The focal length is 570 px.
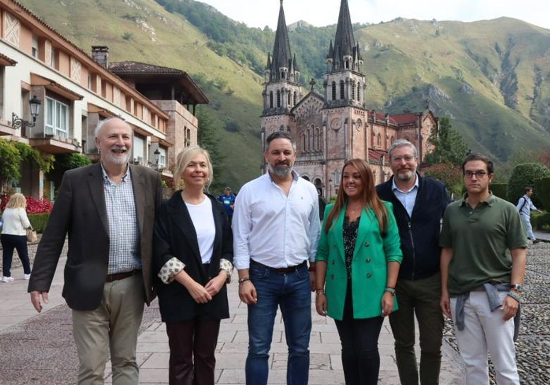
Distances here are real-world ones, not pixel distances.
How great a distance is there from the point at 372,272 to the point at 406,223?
1.64ft

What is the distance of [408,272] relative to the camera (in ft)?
12.9

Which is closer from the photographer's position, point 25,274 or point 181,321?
point 181,321

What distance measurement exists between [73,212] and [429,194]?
239 centimetres

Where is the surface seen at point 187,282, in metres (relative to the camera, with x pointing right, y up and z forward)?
(-0.54, -0.56, 3.55)

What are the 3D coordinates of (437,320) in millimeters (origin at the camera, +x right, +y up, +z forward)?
(1151, -911, 3958)

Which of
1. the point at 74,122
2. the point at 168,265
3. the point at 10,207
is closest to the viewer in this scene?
the point at 168,265

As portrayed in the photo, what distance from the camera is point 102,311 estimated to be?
142 inches

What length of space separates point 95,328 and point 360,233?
1.78 metres

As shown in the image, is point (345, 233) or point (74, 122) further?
point (74, 122)

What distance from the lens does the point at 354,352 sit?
382cm

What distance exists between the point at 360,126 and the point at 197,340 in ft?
247

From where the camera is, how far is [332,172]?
77100mm

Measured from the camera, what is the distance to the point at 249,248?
153 inches

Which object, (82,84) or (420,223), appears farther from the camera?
(82,84)

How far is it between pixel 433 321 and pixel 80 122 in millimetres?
31407

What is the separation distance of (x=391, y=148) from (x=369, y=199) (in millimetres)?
495

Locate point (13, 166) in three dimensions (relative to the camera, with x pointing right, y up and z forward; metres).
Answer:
(-10.80, 1.07, 24.27)

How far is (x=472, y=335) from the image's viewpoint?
3.75 m

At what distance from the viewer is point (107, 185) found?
3.72 m

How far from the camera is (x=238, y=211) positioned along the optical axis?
12.6ft

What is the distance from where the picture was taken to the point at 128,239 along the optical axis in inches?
145

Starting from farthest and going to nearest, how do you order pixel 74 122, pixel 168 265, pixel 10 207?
1. pixel 74 122
2. pixel 10 207
3. pixel 168 265
